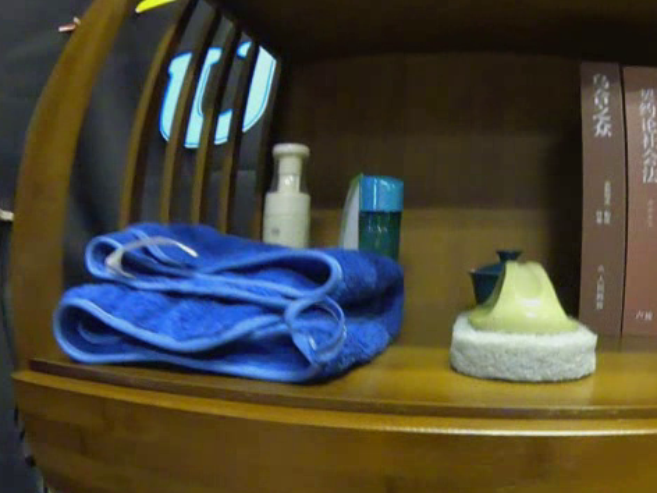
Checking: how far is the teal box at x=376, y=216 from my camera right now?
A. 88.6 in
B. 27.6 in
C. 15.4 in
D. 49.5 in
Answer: C
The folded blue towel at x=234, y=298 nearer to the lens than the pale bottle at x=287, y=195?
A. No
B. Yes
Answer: B
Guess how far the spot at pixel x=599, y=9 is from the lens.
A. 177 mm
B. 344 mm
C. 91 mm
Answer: B
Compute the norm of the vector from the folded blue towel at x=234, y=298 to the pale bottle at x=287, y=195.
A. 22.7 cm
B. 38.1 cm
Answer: A
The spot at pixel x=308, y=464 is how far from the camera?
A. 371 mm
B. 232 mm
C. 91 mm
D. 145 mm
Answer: D
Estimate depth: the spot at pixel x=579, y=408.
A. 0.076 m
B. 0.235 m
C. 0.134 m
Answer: C
